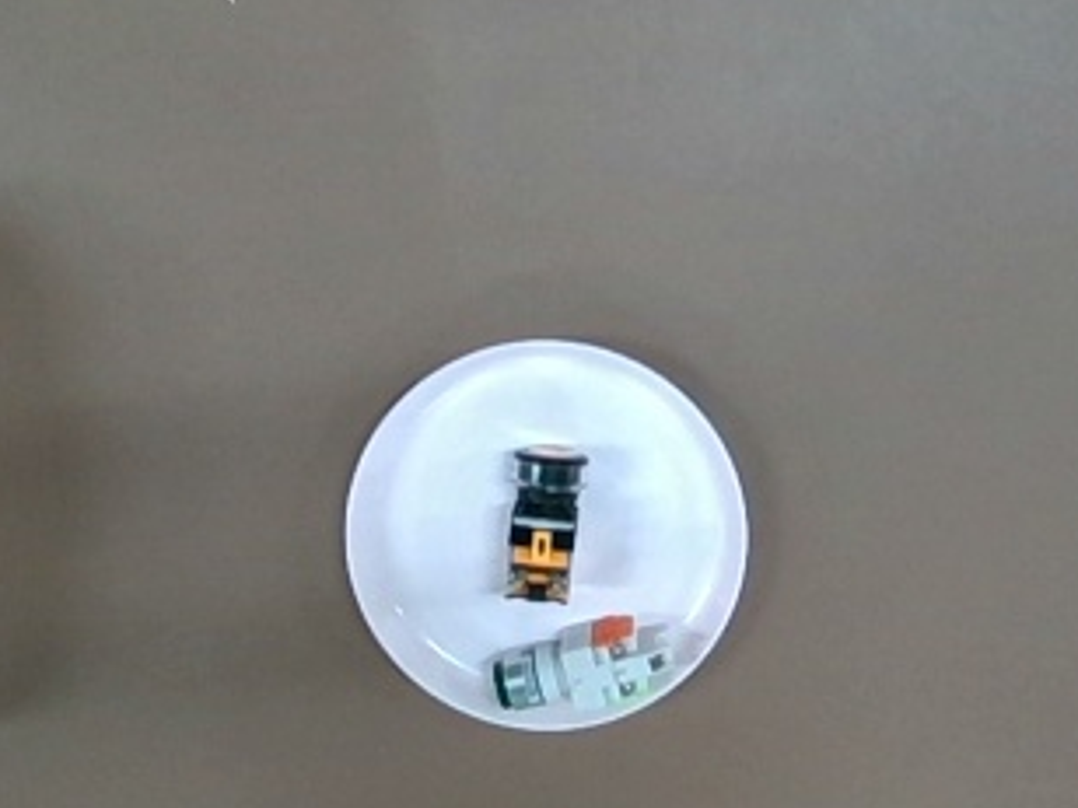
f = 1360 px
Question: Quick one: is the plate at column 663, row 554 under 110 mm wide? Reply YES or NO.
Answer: NO

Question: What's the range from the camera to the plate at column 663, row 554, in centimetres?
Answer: 63.2 cm

